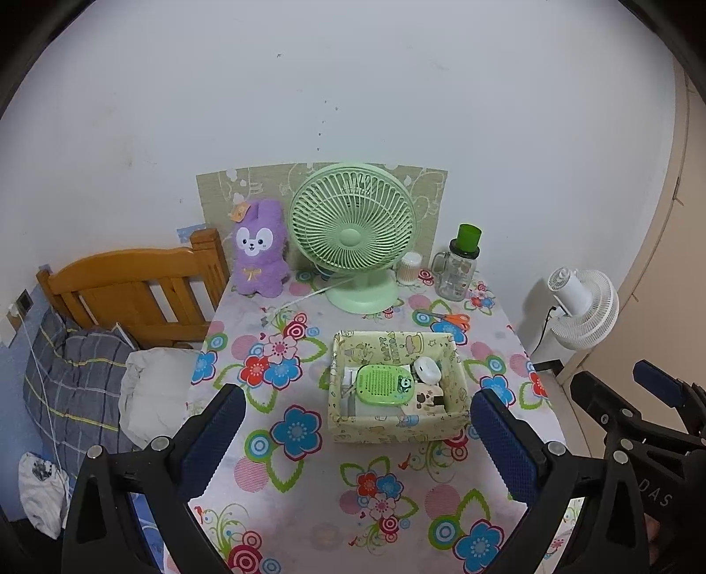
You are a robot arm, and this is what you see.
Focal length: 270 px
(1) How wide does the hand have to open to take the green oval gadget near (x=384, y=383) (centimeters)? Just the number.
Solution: 9.4
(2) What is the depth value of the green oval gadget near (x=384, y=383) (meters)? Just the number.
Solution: 0.416
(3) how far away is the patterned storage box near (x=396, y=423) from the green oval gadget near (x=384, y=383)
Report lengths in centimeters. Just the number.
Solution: 9.7
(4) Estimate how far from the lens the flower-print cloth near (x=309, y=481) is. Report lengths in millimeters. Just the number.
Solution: 340
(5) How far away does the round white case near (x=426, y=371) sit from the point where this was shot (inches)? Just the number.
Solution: 16.9
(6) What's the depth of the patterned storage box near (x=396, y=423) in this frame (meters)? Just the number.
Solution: 0.323
